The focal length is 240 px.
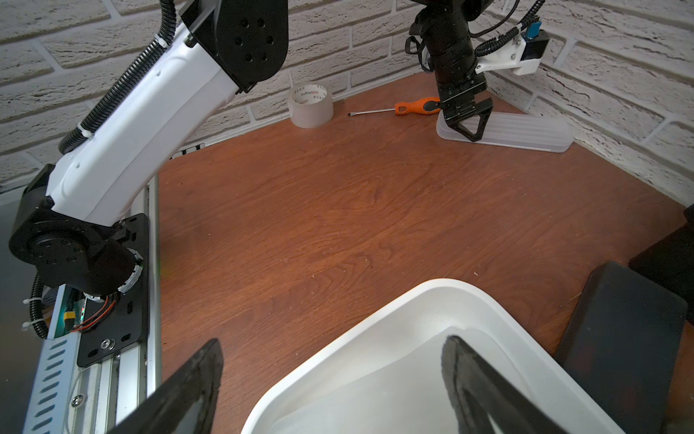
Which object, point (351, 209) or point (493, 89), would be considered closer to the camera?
point (351, 209)

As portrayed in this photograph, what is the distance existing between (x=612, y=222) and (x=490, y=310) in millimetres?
280

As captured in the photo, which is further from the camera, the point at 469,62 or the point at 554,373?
the point at 469,62

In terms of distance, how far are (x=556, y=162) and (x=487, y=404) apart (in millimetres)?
487

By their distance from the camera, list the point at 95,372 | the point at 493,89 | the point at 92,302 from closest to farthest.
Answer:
the point at 95,372 < the point at 92,302 < the point at 493,89

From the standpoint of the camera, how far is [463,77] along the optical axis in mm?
378

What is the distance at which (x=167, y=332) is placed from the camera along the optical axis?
301 mm

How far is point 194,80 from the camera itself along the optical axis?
20.6 centimetres

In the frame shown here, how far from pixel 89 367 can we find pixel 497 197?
0.57 m

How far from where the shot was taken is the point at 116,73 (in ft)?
1.44

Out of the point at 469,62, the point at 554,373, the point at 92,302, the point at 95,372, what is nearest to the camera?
the point at 554,373

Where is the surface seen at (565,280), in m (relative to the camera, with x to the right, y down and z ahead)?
(0.281, 0.077, 0.295)

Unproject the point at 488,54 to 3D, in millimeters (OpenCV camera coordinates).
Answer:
(241, -230, 379)

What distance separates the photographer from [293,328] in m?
0.29

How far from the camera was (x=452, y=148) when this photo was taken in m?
0.44

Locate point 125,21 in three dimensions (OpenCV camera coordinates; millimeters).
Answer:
(-346, -296, 402)

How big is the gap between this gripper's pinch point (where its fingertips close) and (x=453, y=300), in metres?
0.18

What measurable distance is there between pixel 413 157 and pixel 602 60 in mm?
313

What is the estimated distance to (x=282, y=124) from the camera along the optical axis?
0.52m

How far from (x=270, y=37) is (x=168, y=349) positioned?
1.090 ft

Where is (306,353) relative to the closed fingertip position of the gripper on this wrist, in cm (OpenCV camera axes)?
(-3.3, 9.6, 17.8)

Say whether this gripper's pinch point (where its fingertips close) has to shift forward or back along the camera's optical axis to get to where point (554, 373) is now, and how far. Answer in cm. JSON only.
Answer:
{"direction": "forward", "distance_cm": 9.3}

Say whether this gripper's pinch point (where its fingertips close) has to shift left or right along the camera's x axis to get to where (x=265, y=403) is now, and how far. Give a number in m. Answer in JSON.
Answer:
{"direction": "left", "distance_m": 0.055}

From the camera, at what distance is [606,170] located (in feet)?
1.29

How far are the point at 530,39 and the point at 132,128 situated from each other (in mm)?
518

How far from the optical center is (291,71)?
0.58 meters

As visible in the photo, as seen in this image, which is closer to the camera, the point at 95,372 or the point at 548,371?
the point at 548,371
